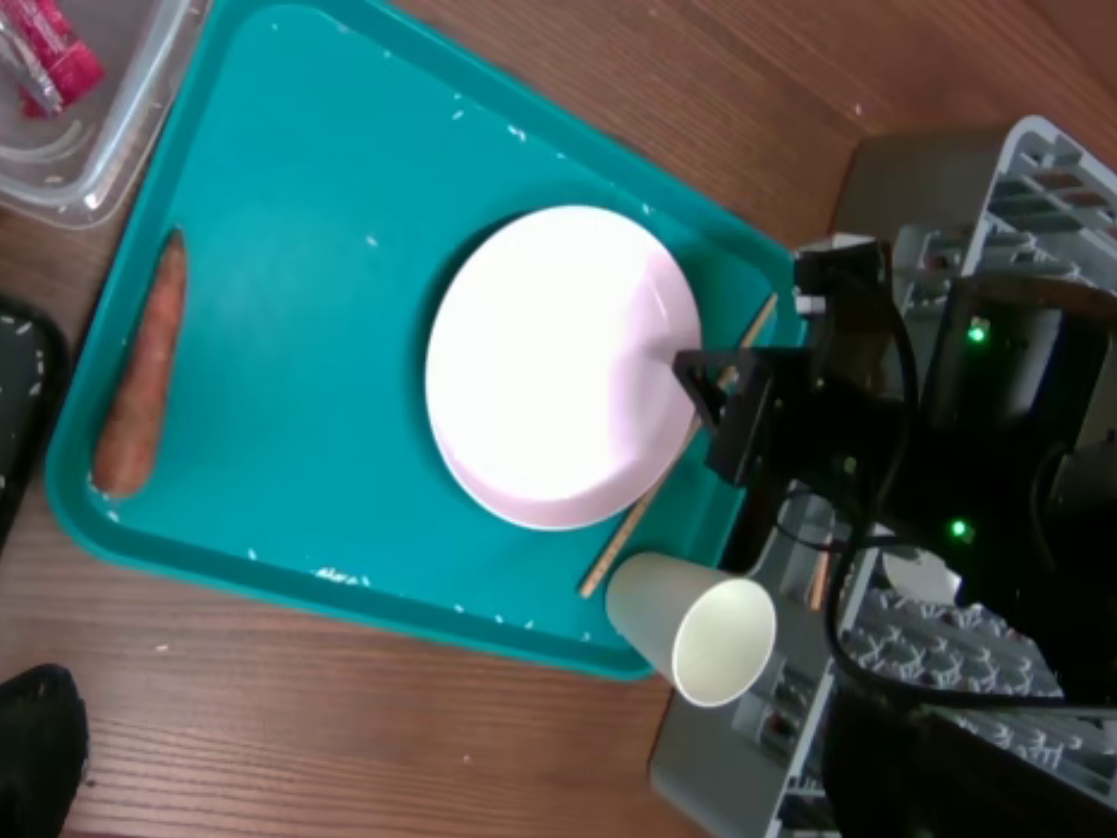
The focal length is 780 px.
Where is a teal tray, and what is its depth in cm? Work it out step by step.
Pixel: (355, 147)
Edge pixels: (327, 612), (519, 88)
Size in the image = √((519 − 327)² + (612 − 88)²) = 558 px
Real size ≈ 30.1 cm
Distance from the camera = focal length × real size / size in the image = 780 × 30.1 / 558 = 42.1 cm
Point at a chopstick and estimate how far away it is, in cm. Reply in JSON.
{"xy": [766, 312], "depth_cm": 52.4}
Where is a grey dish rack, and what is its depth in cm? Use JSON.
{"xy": [1015, 207], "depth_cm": 52.8}
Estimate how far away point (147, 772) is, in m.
0.414
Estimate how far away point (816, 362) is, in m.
0.387
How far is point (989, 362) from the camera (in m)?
0.304
